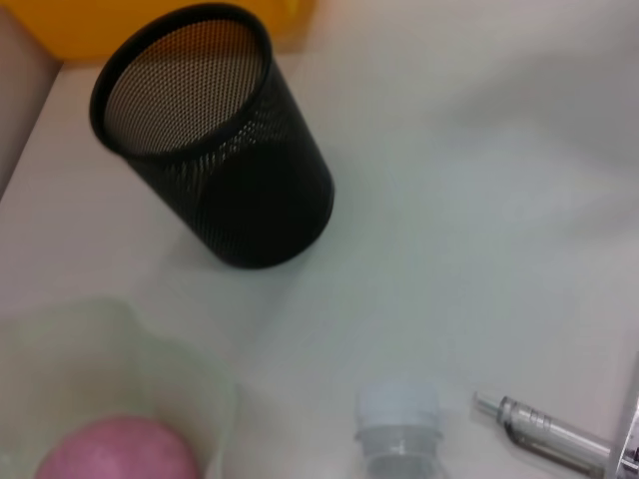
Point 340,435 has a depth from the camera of 26.6 centimeters.
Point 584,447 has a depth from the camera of 23.1 centimeters.
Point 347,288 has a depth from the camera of 29.8 centimeters.
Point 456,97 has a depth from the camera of 33.3 centimeters.
